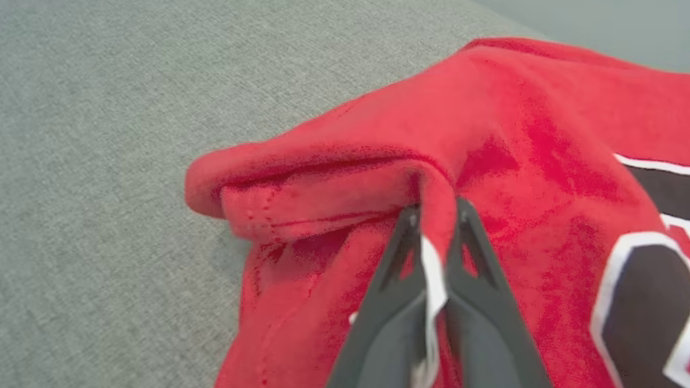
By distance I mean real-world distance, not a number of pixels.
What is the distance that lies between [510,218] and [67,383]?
0.133 meters

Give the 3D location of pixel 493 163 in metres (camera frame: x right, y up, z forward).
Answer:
(0.036, 0.007, 0.117)

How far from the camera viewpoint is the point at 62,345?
16.3cm

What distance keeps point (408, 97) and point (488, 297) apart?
5.8 cm

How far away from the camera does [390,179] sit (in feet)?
0.334

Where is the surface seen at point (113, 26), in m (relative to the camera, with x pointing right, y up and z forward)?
(-0.127, 0.093, 0.291)

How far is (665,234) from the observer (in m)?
0.098

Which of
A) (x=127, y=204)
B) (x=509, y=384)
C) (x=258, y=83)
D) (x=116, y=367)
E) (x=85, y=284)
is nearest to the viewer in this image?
(x=509, y=384)

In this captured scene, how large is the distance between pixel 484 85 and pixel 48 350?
150mm

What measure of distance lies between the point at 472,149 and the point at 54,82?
0.225 metres

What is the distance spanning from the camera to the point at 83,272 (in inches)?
7.05

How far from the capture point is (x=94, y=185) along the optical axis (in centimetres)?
20.6

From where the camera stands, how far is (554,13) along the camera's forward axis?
564 mm

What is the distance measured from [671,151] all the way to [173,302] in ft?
0.524

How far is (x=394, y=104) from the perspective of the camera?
0.114 m

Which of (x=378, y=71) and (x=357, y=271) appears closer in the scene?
(x=357, y=271)

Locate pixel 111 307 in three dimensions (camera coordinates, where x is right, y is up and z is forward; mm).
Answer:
(-73, -36, 169)

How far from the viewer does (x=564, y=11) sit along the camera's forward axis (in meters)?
0.552

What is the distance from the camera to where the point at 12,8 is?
31.5 cm

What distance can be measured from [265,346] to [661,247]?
9.1 centimetres

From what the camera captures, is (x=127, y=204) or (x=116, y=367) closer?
(x=116, y=367)

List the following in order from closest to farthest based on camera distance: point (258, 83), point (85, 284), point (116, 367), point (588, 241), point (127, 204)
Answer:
point (588, 241), point (116, 367), point (85, 284), point (127, 204), point (258, 83)

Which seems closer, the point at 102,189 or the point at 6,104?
the point at 102,189
